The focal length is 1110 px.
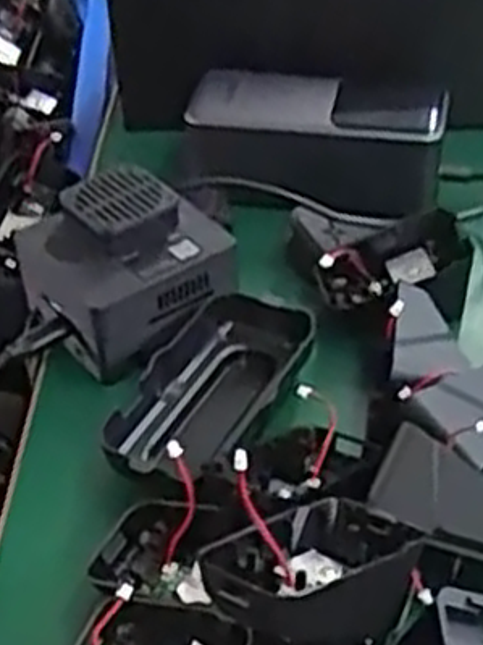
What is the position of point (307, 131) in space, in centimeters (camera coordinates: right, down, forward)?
(3.3, -9.5, 56.8)

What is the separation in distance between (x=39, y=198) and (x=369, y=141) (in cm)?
20.2

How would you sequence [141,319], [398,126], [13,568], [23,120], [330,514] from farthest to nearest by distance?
1. [23,120]
2. [398,126]
3. [141,319]
4. [13,568]
5. [330,514]

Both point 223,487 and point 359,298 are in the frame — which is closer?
point 223,487

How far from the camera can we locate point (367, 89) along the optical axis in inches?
23.89

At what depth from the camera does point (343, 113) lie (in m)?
0.591

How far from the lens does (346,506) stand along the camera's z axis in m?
0.373

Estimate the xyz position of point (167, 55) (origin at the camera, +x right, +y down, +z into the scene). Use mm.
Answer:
(-41, -145, 631)

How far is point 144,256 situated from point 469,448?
0.173 m

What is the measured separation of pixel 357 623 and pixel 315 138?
29.6cm

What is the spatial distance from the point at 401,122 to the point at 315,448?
209 mm

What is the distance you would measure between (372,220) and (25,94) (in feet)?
1.257

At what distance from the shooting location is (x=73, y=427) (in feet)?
1.550

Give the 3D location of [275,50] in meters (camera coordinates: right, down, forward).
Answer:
(0.019, -0.147, 0.623)

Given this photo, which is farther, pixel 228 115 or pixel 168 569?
pixel 228 115

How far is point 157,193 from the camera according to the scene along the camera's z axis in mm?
505

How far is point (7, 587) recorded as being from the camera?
423mm

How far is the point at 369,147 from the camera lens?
1.839ft

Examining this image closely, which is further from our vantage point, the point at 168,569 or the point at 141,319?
the point at 141,319

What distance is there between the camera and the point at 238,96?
587 millimetres

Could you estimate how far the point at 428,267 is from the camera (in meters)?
0.515

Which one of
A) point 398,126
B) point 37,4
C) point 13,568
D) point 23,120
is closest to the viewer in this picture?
point 13,568

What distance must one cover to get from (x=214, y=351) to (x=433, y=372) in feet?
0.351
